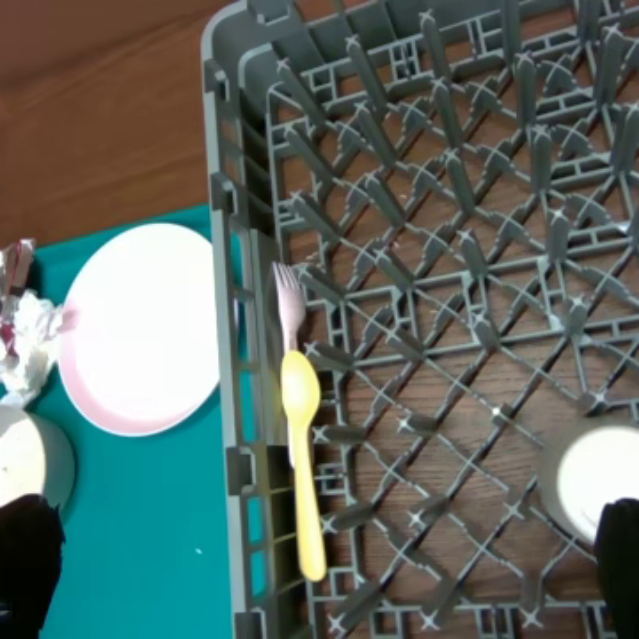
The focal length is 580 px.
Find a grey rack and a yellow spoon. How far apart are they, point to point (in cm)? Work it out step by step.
Grey rack: at (567, 187), depth ≈ 40.5 cm
Yellow spoon: at (299, 375), depth ≈ 40.1 cm
Difference in the image plane ≈ 23.1 cm
Depth difference = 40.5 - 40.1 = 0.4 cm
Total distance = √(difference in the image plane² + depth difference²) = √(23.1² + 0.4²) = 23.1 cm
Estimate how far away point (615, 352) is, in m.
0.369
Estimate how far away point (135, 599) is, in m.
0.465
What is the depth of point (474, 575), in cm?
37.4
